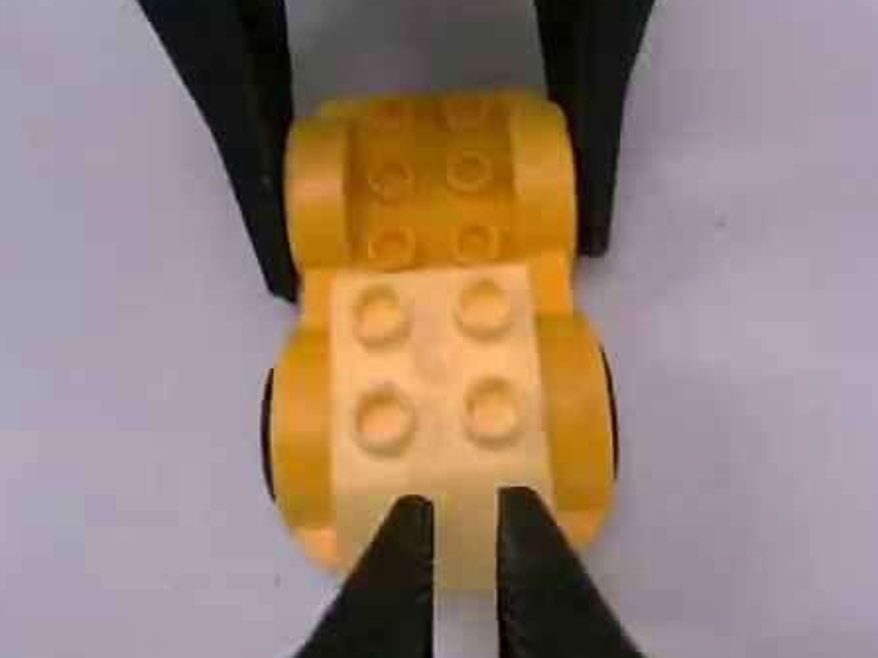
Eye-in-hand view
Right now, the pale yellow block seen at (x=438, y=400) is 0.026m from the gripper tips.
